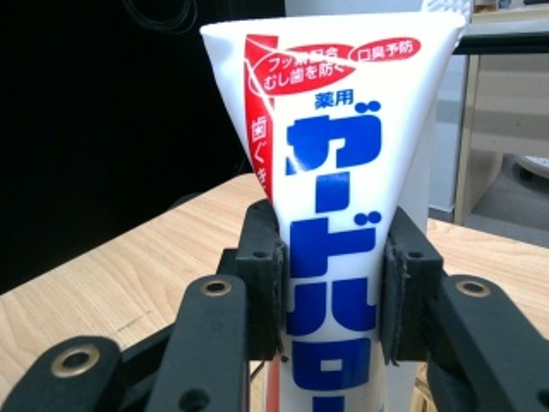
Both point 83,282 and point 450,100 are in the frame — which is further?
point 450,100

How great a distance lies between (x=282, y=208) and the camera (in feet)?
0.271

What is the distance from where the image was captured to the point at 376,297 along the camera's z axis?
8.3cm

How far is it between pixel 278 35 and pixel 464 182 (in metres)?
1.345

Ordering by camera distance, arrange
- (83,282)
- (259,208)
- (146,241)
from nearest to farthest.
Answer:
(259,208), (83,282), (146,241)

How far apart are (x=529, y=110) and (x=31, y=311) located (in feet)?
4.113

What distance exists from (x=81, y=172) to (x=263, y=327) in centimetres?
132.7

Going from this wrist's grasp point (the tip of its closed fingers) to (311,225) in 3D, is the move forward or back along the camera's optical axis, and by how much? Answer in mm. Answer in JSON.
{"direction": "back", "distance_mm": 31}

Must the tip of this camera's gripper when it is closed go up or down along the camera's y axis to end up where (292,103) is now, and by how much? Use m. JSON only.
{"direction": "up", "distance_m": 0.028}

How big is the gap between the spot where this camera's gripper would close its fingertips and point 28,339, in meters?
0.315

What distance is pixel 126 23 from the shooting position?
1.199 m

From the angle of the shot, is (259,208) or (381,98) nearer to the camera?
(381,98)

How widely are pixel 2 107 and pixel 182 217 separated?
0.881 metres

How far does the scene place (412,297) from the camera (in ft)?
0.240

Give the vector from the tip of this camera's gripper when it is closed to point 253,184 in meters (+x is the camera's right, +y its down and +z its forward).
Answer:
(-0.043, -0.037, 0.423)

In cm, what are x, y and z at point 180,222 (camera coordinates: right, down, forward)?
(-11.4, 2.0, 46.2)

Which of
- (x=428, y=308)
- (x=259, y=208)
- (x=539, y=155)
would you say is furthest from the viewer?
(x=539, y=155)

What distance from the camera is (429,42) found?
74mm

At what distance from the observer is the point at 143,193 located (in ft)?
4.694

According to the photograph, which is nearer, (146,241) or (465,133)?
(146,241)

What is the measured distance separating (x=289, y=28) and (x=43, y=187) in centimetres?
130.3

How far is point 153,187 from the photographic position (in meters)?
1.456

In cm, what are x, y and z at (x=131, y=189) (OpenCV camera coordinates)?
(-52.3, -6.0, 138.7)

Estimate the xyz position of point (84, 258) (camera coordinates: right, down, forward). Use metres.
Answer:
(-0.208, 0.057, 0.417)

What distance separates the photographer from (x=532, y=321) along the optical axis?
259mm

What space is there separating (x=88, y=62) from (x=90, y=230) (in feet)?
1.816

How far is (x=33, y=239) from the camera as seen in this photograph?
119.1 centimetres
